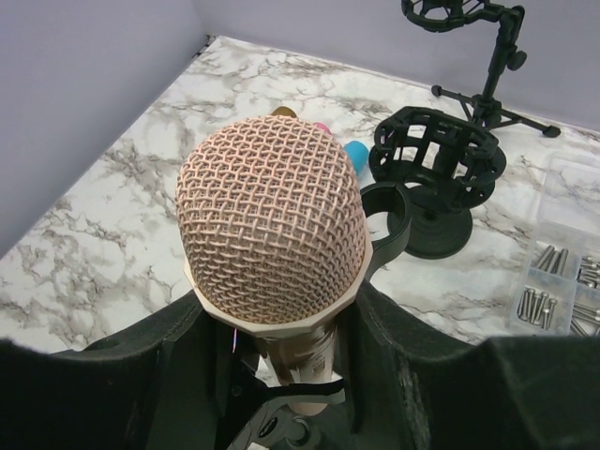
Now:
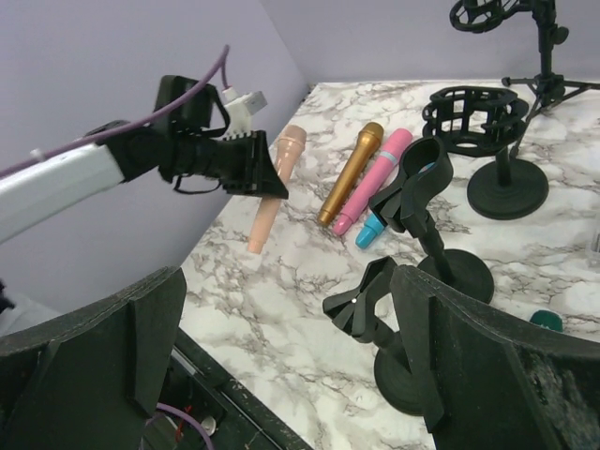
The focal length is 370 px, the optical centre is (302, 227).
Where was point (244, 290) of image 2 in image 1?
[95, 309]
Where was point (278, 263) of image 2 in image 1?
[148, 276]
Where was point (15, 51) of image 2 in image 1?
out of view
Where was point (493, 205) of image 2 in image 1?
[416, 240]
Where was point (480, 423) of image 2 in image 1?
on the gripper
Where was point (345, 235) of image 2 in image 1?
hidden
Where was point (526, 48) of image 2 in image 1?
[464, 59]
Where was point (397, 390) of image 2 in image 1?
out of view
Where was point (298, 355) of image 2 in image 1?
hidden
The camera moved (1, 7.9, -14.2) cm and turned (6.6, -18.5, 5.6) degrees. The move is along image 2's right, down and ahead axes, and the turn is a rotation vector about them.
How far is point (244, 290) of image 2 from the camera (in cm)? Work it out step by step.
In image 1: (95, 309)
Lens distortion: small
Without the rotation = (95, 309) rotated by (-6.6, 18.5, -5.6) degrees = (238, 356)
Disparity in y = 356 - 290 = 66 px
Pixels from centre = 356 - 227 = 129 px
Depth = (focal length * move down - pixels from centre * move ahead) / disparity = (370 * 7.9 - 129 * (-14.2)) / 66 = (2923 - (-1831.8)) / 66 = 4754.8 / 66 = 72.0 cm
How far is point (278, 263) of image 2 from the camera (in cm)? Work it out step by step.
In image 1: (148, 276)
Lens distortion: small
Without the rotation = (148, 276) rotated by (-6.6, 18.5, -5.6) degrees = (281, 324)
Disparity in y = 324 - 263 = 61 px
Pixels from centre = 324 - 227 = 97 px
Depth = (focal length * move down - pixels from centre * move ahead) / disparity = (370 * 7.9 - 97 * (-14.2)) / 61 = (2923 - (-1377.4)) / 61 = 4300.4 / 61 = 70.5 cm
